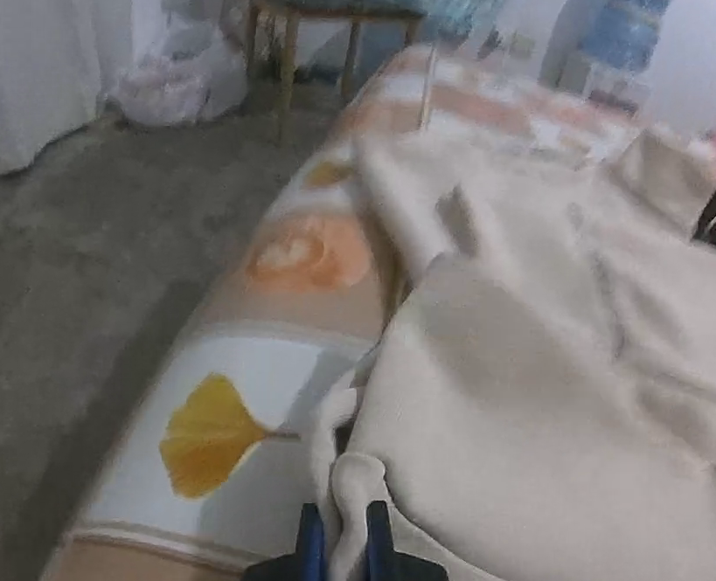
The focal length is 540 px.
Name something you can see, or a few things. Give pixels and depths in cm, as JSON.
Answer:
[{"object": "bed", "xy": [245, 357], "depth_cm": 19.6}]

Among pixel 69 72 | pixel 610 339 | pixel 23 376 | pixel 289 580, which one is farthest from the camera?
pixel 69 72

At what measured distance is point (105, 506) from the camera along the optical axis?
149mm

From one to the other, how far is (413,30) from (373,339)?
1403mm

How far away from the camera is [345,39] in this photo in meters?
1.84

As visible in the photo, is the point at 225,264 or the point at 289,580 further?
the point at 225,264

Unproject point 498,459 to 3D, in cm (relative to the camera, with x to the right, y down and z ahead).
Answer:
(4.2, 4.9, 15.0)

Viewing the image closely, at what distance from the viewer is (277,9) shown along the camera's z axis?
1262 millimetres

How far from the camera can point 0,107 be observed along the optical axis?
43.98 inches

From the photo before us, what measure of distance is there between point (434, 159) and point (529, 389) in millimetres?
174

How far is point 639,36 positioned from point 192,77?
1523 mm

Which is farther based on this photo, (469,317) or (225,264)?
(225,264)

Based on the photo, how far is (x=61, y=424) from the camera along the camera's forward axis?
69.9cm

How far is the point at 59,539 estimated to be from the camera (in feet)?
1.86

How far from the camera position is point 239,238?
1114 mm

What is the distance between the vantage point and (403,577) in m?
0.09

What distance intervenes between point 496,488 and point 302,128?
1.56 metres

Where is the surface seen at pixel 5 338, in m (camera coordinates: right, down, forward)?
(-0.617, 0.059, 0.799)
